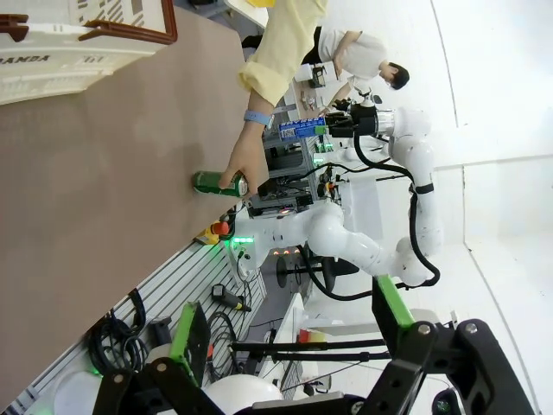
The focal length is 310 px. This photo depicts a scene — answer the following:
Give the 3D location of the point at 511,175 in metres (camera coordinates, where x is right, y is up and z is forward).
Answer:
(3.590, 0.573, 3.840)

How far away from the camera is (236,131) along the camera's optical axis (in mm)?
981

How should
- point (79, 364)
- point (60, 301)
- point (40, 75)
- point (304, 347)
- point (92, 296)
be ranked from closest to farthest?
1. point (40, 75)
2. point (60, 301)
3. point (92, 296)
4. point (79, 364)
5. point (304, 347)

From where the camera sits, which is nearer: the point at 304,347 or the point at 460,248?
the point at 304,347

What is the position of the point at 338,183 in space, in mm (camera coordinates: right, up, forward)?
(589, 276, 2968)

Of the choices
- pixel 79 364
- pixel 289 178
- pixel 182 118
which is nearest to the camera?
pixel 79 364

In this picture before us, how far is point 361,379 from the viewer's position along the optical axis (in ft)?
8.370

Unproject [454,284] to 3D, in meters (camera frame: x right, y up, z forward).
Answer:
(2.313, -0.930, 3.555)

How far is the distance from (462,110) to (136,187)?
460.1cm

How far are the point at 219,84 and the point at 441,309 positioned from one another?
136.48 inches

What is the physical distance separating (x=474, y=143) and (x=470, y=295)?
7.216 feet

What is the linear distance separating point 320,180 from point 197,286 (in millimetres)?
2187

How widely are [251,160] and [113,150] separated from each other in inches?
11.46

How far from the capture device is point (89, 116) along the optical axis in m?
0.438

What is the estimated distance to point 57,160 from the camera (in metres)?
0.379

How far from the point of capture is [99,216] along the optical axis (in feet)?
1.484

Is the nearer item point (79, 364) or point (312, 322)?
point (79, 364)

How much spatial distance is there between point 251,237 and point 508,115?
4545 mm

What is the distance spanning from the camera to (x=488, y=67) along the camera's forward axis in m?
3.419

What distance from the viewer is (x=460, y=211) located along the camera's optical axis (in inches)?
169.46

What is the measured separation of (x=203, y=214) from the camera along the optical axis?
0.754 m

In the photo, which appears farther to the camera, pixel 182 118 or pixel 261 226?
pixel 261 226

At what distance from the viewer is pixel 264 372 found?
1.004m
